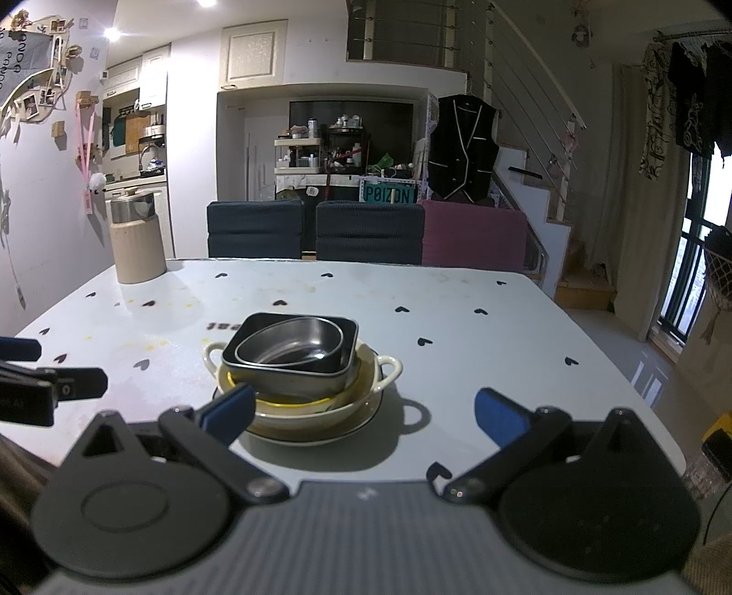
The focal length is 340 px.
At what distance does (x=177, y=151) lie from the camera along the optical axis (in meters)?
2.021

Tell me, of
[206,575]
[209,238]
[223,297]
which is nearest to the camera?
[206,575]

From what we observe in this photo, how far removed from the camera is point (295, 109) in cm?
225.9

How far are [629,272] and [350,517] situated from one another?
3160mm

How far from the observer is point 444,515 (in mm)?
48

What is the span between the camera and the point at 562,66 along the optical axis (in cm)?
177.3

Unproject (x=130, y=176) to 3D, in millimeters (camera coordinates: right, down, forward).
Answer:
(-2308, -1312, 2511)

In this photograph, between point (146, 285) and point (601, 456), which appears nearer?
point (601, 456)

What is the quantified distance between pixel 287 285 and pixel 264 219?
0.560m

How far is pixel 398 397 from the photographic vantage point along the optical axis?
42.9 cm

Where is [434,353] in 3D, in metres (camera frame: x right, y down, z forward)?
(0.103, 0.064, 0.524)

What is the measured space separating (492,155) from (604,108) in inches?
55.62

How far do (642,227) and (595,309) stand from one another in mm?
850

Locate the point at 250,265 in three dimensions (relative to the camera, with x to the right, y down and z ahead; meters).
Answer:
(-0.304, -0.120, 0.840)

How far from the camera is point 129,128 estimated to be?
89.77 inches

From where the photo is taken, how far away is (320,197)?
90.21 inches

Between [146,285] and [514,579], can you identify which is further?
[146,285]

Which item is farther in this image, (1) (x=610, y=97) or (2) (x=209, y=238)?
(1) (x=610, y=97)

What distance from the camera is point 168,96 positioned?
1808mm

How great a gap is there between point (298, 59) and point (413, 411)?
88.75 inches

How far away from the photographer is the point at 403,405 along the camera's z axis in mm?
413

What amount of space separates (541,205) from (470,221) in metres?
0.642

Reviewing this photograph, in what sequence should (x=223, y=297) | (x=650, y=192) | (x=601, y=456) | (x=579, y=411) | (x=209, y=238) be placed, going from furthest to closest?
(x=650, y=192), (x=209, y=238), (x=223, y=297), (x=579, y=411), (x=601, y=456)
